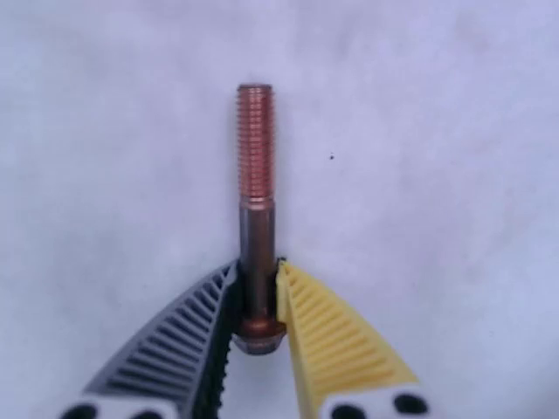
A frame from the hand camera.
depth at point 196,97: 4.5 in
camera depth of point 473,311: 5.9 in
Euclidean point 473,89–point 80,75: 4.5 in
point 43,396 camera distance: 5.9 in
